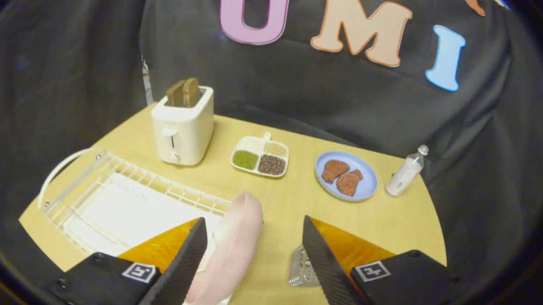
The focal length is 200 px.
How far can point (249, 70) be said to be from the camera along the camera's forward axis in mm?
767

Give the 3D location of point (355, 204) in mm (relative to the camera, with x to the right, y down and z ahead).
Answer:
(222, 158, 493)

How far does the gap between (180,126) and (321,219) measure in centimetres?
41.0

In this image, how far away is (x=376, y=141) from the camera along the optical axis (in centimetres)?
80.2

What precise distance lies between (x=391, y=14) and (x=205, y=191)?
0.899 metres

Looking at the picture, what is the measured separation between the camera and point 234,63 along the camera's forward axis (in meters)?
0.761

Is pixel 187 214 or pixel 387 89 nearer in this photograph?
pixel 187 214

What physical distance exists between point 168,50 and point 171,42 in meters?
0.047

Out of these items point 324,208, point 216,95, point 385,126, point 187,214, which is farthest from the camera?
point 216,95

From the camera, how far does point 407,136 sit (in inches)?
28.81

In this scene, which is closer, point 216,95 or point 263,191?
point 263,191

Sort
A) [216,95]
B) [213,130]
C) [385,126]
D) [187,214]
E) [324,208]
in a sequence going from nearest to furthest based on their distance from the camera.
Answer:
[187,214] < [324,208] < [213,130] < [385,126] < [216,95]

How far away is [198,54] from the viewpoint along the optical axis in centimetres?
74.9

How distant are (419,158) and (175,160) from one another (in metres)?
0.648

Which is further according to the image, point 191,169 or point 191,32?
point 191,32

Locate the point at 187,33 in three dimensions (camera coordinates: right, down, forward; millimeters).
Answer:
(-354, -577, 677)

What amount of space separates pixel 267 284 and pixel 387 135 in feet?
2.529

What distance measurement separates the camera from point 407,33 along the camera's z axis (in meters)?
0.498

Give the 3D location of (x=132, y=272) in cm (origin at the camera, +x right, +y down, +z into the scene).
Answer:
(-5.7, 6.0, 5.6)

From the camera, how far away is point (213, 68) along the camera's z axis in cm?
78.7

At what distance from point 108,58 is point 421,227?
1278 mm

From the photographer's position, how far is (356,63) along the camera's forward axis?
0.642m

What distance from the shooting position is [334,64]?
669mm
